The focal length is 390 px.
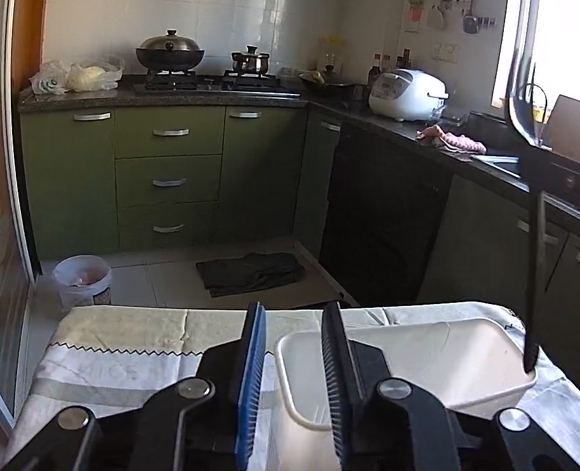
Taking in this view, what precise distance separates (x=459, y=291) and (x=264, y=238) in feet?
3.677

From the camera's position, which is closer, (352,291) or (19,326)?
(19,326)

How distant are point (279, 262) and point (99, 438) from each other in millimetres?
1839

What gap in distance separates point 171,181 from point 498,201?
1277 mm

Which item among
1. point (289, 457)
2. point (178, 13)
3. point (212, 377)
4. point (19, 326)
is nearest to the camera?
point (212, 377)

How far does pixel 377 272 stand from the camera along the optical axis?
1.437 meters

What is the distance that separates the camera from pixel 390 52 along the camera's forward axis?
1843mm

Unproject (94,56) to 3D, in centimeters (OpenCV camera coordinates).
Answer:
(-99.5, -89.7, 164.9)

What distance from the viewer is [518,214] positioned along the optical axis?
2.822 ft

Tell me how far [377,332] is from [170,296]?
1.515 meters

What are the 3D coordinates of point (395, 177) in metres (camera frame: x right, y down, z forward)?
(0.353, -0.194, 1.272)

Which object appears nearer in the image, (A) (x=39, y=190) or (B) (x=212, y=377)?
(B) (x=212, y=377)

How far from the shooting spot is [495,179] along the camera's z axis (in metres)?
0.910

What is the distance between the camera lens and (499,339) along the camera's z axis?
215 millimetres

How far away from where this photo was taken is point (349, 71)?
6.855 ft

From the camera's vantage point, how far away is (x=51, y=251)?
1516 mm

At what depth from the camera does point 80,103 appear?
4.240ft

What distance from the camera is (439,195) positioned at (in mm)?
1102

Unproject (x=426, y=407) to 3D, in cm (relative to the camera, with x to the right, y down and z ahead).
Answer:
(2.6, 3.3, 6.6)

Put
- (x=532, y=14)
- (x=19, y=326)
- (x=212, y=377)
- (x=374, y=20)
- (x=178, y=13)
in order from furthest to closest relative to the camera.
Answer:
(x=374, y=20) → (x=178, y=13) → (x=532, y=14) → (x=19, y=326) → (x=212, y=377)

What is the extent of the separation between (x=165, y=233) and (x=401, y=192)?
106.1 cm

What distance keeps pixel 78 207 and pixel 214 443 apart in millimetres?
1679
